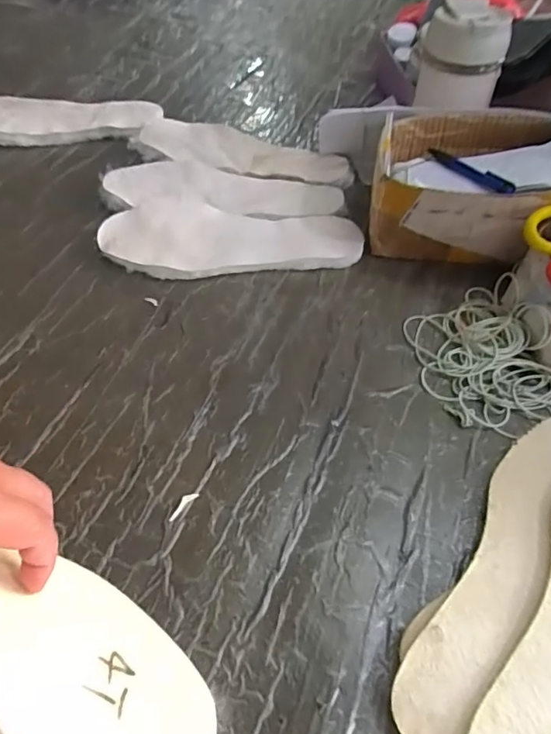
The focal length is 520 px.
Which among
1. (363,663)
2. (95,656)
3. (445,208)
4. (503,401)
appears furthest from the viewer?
(445,208)

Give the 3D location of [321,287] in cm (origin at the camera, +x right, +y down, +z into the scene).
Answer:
(4.4, -7.7, 50.5)

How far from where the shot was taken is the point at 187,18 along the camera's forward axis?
35.26 inches

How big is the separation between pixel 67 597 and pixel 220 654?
97 millimetres

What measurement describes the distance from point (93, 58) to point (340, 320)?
0.633m

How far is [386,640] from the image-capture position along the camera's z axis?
31.1 centimetres

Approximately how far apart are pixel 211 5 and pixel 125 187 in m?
0.573

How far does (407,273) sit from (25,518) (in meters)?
0.404

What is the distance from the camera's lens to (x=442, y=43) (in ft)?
1.731

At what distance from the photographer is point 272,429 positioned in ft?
1.327

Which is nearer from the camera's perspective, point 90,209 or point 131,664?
point 131,664

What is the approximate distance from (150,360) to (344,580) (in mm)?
235

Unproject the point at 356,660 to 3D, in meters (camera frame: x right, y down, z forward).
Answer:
(0.047, 0.171, 0.303)

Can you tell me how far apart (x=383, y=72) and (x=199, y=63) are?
274 mm

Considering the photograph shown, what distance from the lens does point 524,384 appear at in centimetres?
42.2

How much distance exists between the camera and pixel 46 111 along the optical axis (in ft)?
2.213

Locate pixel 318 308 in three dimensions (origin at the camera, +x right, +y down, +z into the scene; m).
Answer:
(0.041, -0.055, 0.488)

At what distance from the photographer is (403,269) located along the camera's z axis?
52.2 centimetres

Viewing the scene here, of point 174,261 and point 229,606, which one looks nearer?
point 229,606

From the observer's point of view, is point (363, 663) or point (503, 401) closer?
point (363, 663)

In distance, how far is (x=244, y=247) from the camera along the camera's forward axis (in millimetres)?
516

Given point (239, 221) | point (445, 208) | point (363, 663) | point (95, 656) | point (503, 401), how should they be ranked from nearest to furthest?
point (95, 656) → point (363, 663) → point (503, 401) → point (445, 208) → point (239, 221)

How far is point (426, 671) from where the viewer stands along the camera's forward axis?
286 mm
